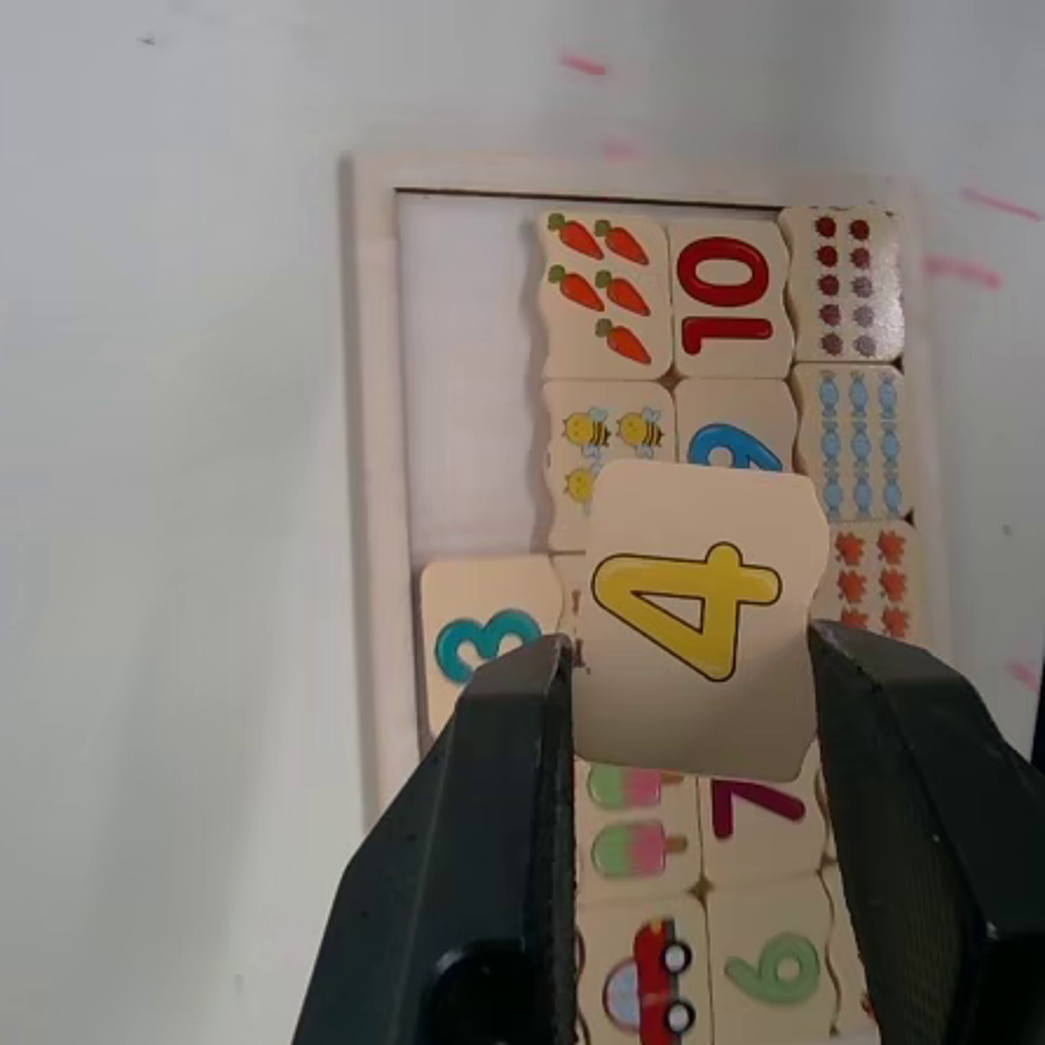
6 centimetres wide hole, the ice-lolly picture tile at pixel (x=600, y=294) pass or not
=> yes
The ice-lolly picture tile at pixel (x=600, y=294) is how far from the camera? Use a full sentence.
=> The ice-lolly picture tile at pixel (x=600, y=294) is at a depth of 19 centimetres.
